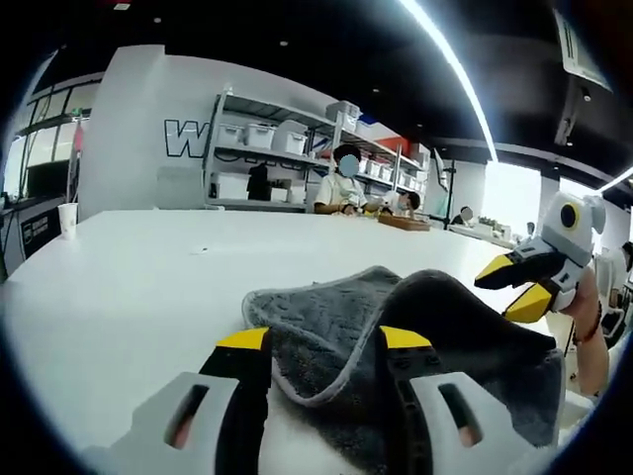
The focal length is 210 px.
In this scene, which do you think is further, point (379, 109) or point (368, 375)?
point (379, 109)

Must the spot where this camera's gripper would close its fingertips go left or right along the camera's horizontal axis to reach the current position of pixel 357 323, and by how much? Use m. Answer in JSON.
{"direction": "right", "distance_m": 0.040}

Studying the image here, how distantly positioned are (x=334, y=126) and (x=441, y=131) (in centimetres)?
303.0

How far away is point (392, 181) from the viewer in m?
3.568

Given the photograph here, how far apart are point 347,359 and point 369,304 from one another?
10.3cm

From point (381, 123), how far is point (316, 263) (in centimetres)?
449.3

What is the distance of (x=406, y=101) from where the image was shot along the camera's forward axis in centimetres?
286.9

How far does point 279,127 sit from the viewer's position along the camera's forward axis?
6.880 ft

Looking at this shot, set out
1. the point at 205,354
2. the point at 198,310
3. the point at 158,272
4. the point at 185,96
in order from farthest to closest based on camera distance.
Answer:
1. the point at 185,96
2. the point at 158,272
3. the point at 198,310
4. the point at 205,354

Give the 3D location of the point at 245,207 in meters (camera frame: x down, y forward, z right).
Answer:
(-0.382, 2.526, -0.944)

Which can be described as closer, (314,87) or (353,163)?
(353,163)

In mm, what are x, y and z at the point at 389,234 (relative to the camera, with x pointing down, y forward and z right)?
(-15, 916, 313)

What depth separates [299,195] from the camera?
2.671 metres

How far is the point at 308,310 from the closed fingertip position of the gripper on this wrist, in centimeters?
8.6

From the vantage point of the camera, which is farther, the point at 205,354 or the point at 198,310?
the point at 198,310

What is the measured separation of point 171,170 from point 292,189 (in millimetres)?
1529

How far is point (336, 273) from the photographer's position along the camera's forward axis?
0.377 metres

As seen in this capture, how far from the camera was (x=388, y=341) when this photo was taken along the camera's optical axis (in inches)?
3.43

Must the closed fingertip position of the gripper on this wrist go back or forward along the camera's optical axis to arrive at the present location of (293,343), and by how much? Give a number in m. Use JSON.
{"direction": "forward", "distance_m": 0.026}

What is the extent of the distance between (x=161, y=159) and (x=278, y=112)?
4.968ft

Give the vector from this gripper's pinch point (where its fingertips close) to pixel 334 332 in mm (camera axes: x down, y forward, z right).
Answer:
(36, 52, 16)

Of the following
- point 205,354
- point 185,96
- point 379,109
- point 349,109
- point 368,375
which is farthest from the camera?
point 379,109

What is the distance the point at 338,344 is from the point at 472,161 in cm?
607.2

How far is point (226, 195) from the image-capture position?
2.053 meters

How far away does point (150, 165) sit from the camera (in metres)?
1.715

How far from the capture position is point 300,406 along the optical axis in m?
0.109

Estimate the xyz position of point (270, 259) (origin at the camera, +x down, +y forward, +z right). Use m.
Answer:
(0.043, 0.395, -0.096)
